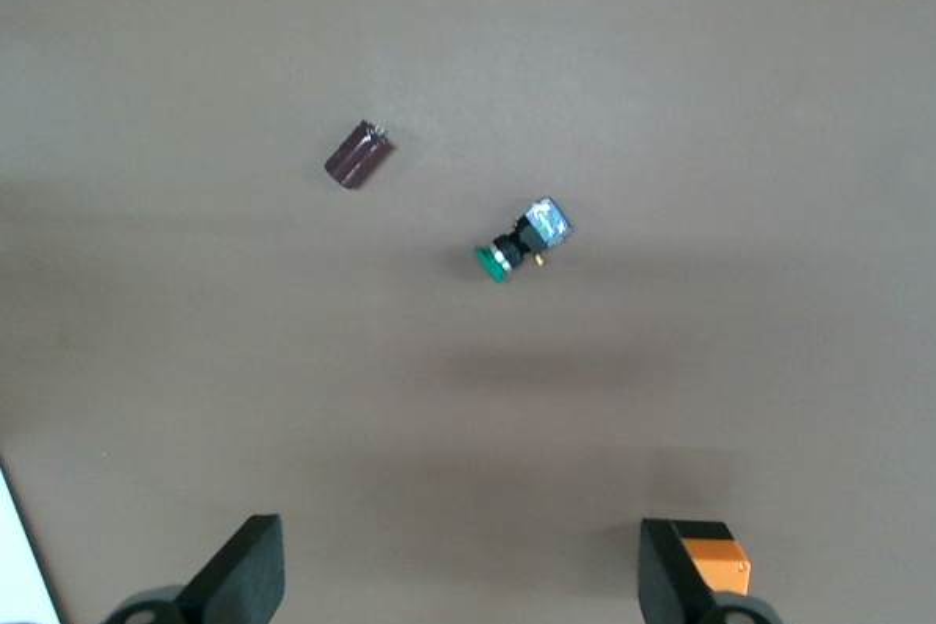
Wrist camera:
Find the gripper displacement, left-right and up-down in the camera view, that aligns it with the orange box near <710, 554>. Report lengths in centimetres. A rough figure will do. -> It needs 19 centimetres to the right and 20 centimetres down.
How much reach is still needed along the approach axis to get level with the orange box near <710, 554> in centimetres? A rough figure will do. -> That'd be 35 centimetres.
